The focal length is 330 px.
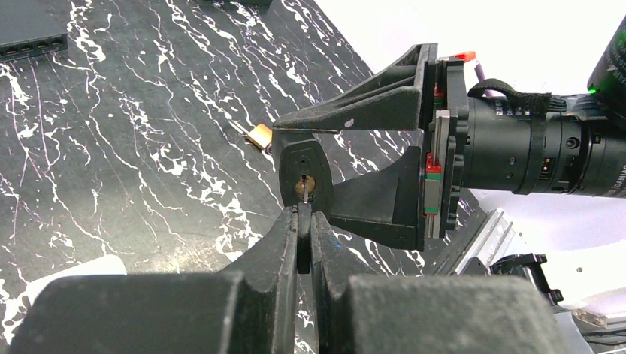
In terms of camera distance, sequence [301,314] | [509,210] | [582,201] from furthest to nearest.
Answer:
[509,210], [582,201], [301,314]

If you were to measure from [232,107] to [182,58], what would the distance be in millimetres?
110

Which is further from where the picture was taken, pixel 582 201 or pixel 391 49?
pixel 391 49

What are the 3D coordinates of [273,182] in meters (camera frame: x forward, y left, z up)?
(0.461, 0.057, -0.008)

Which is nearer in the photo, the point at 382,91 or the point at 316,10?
the point at 382,91

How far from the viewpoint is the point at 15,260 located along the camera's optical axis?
0.916ft

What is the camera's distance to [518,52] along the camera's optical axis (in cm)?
58.8

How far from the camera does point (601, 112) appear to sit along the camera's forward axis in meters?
0.16

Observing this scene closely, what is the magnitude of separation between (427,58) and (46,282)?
352 mm

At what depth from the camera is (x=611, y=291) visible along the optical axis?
36.8 centimetres

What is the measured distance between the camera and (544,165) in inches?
6.79

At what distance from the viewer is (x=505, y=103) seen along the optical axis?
0.596ft

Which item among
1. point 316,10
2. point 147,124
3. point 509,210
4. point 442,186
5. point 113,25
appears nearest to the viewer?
point 442,186

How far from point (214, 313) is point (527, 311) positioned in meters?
0.03

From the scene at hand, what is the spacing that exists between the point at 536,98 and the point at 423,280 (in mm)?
186

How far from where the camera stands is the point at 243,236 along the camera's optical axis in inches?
15.65

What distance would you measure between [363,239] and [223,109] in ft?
0.94

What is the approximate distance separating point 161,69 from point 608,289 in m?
0.63

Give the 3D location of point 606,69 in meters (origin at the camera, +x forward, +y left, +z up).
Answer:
(0.146, -0.131, 0.048)

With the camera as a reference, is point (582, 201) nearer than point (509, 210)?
Yes

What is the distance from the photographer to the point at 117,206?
0.34m

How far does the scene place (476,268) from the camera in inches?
22.76

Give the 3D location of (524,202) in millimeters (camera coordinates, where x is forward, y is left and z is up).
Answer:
(685, -447, -53)
